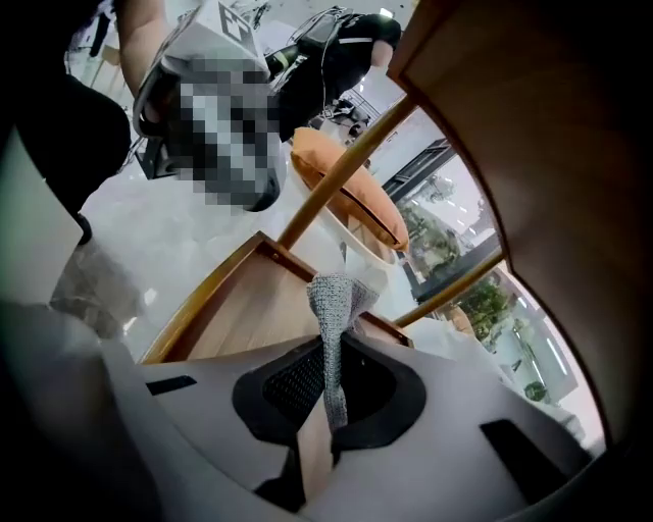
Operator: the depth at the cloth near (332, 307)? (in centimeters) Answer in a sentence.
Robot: The cloth near (332, 307) lies at roughly 10.1 centimeters from the camera.
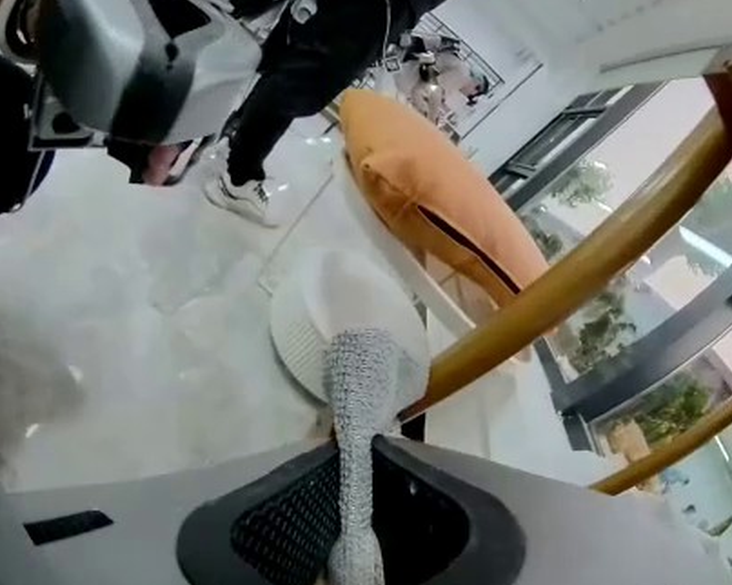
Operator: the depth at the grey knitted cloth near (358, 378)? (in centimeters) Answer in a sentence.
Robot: The grey knitted cloth near (358, 378) lies at roughly 10.2 centimeters from the camera.
